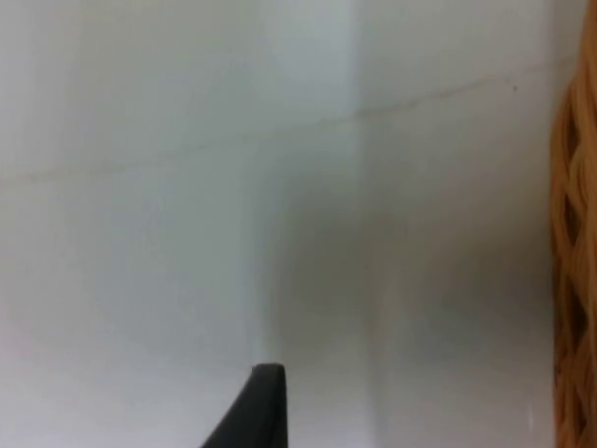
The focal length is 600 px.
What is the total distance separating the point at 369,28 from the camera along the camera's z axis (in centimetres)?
14.4

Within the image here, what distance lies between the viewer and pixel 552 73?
0.145 meters

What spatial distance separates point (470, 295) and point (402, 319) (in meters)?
0.017

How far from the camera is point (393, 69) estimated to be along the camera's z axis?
0.145 meters

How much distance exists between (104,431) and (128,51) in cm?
8.7

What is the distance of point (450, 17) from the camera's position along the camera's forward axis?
146mm

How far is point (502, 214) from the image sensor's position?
145 mm

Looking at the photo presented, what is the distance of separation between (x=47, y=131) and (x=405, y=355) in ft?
0.321

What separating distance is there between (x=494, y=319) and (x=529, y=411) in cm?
2.4

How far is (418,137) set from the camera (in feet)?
0.471

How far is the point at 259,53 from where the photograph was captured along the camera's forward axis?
14.2cm

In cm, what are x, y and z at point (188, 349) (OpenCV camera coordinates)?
(-2.6, 2.9, 14.0)

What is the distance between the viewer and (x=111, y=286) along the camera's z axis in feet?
0.456

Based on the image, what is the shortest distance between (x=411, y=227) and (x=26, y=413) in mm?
98

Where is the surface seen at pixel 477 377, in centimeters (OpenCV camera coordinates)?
(4.3, 3.7, 14.5)

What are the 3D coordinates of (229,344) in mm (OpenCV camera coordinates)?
(-16, 28, 141)

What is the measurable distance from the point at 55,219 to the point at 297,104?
61mm

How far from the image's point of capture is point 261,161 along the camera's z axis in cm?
14.2

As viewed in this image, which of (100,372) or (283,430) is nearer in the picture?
(283,430)

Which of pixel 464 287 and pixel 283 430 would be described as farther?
pixel 464 287
